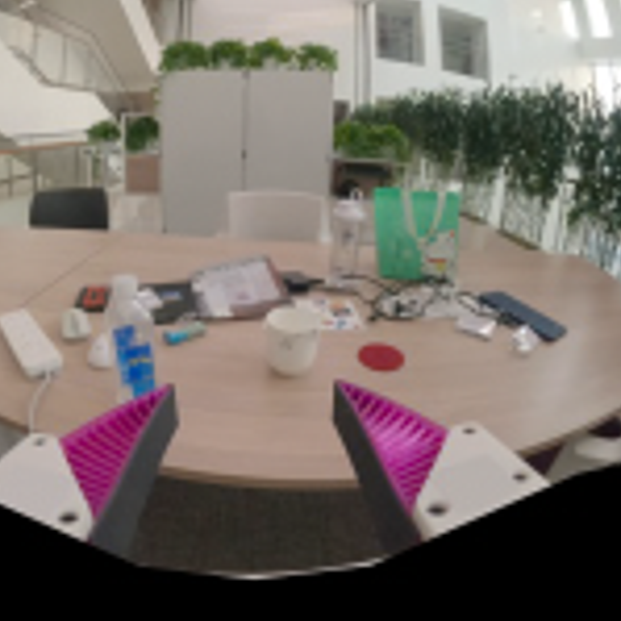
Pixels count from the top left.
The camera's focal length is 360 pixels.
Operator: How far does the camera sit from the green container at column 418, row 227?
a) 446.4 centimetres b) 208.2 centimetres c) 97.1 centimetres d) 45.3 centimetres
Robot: c
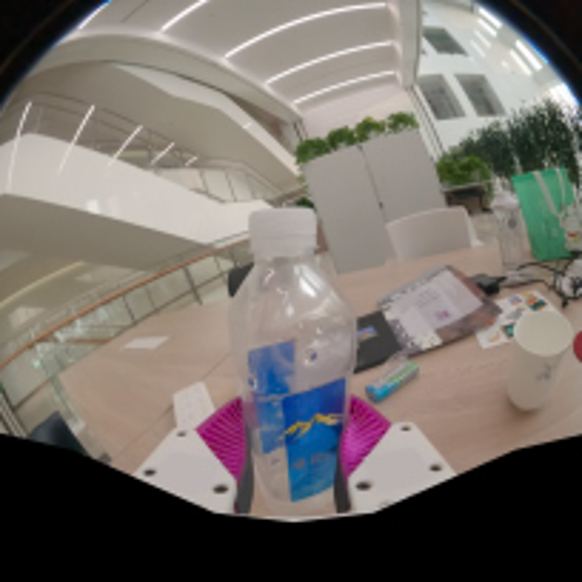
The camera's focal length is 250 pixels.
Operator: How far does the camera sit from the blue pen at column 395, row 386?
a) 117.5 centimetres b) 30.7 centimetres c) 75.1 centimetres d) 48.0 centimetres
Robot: b
